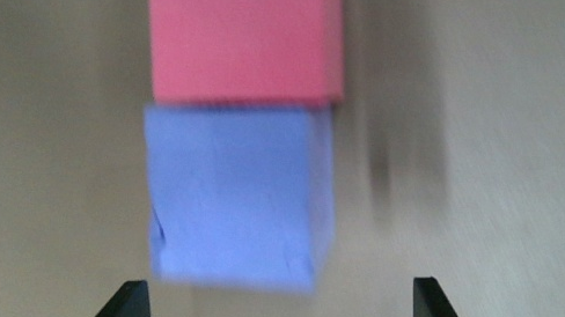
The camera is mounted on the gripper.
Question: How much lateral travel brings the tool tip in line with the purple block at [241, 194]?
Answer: left: 1.3 cm

